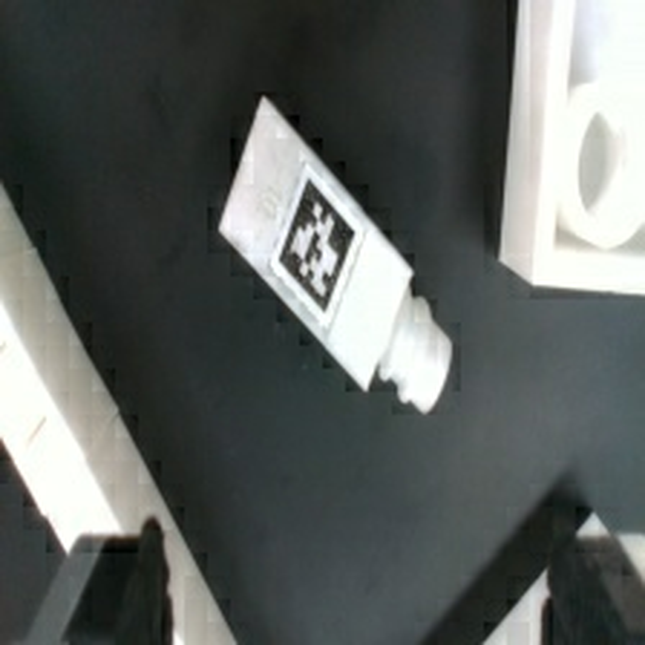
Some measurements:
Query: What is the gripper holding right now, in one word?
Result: Nothing
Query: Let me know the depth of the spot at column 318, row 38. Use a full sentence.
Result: From where the picture was taken, the spot at column 318, row 38 is about 18.1 centimetres away.
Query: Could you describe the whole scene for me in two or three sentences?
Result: A white block-shaped piece with a black-and-white square marker and a threaded, knob-like end lies on a dark surface. A white part with a round ring shape is partly visible at the upper right, and a long white bar runs along the left side. Dark gripper fingers show at the bottom corners.
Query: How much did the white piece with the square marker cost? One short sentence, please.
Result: I can't tell its price from a photo.
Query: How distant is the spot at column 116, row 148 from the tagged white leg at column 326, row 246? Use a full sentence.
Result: Measured in 3D, the distance from the tagged white leg at column 326, row 246 to the spot at column 116, row 148 is 9.1 centimetres.
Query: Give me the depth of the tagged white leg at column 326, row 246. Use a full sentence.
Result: Seen from the camera, the tagged white leg at column 326, row 246 lies at a depth of 16.1 centimetres.
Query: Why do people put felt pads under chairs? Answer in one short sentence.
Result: Felt pads help keep chairs from scratching the floor.
